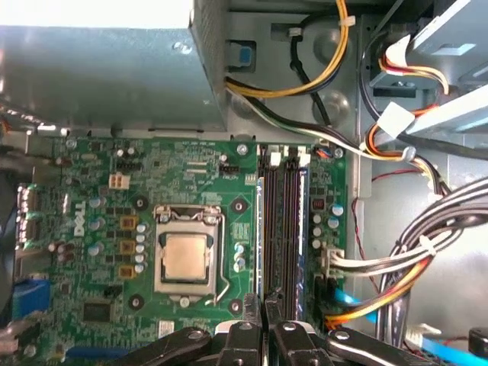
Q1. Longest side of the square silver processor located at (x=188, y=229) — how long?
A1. 2.7 inches

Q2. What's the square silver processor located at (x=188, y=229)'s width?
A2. 1.8 inches

